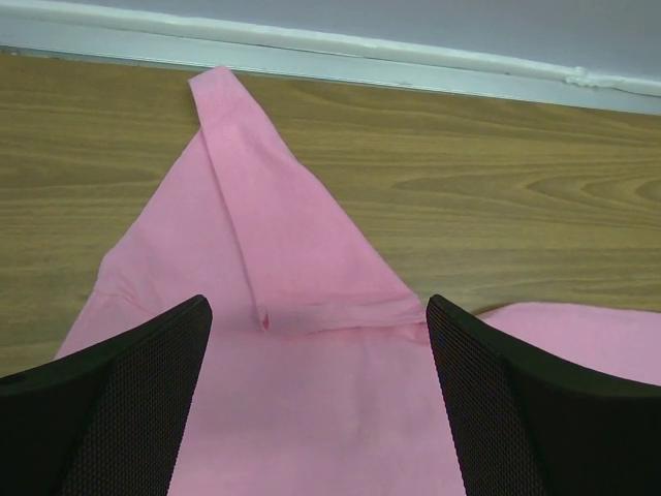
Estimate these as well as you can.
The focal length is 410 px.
Operator: tool tip to the pink cloth at x=317, y=402, distance please
Robot: Around 0.110 m
